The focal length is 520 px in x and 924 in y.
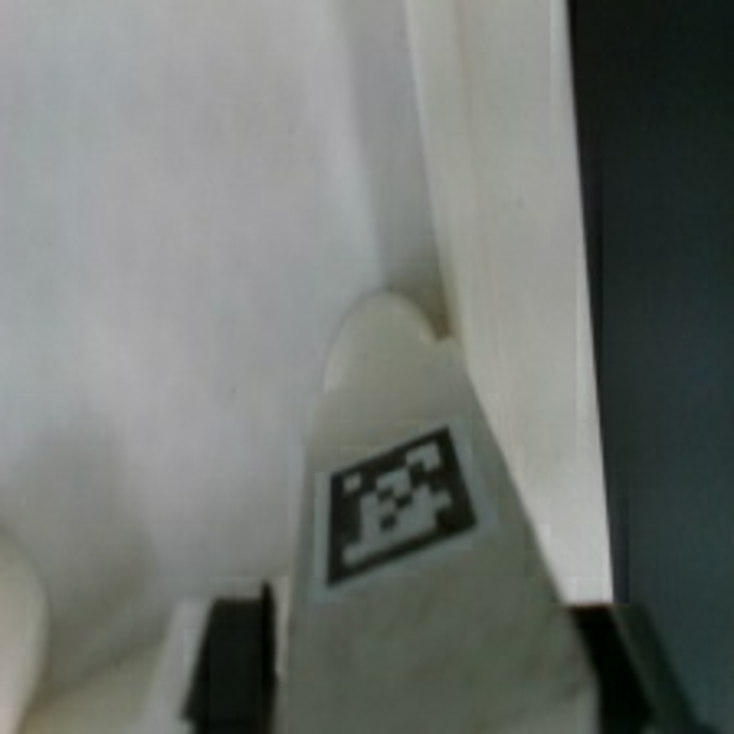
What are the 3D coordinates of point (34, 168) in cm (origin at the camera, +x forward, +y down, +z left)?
(12.4, -2.6, 8.0)

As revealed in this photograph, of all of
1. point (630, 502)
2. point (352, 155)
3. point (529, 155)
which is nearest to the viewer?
point (529, 155)

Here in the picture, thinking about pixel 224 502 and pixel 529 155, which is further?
pixel 224 502

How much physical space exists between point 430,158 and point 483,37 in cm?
3.0

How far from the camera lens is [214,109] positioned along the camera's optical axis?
0.408 feet

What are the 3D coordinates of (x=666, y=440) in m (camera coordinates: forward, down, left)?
(0.151, 0.013, -0.086)

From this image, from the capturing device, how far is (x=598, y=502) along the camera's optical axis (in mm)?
122

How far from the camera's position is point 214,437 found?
0.139m

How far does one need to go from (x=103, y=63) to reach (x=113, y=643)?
0.088m

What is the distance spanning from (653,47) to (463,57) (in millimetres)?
61

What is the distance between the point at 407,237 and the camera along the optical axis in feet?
0.437

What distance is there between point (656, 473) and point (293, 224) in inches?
4.44

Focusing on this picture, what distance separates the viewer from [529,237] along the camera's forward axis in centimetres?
10.9

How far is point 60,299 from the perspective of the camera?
0.129m

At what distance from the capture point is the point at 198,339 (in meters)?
0.134

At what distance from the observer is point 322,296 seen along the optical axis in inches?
5.28

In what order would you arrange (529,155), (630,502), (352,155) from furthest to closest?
(630,502) > (352,155) > (529,155)

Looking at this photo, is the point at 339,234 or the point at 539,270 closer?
the point at 539,270

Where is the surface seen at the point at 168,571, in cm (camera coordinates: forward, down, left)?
(14.4, 3.3, 5.7)

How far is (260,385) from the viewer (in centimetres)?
13.7

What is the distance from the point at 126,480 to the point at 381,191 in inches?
3.17

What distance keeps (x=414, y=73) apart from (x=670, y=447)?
0.097 meters

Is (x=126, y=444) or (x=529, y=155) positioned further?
(x=126, y=444)
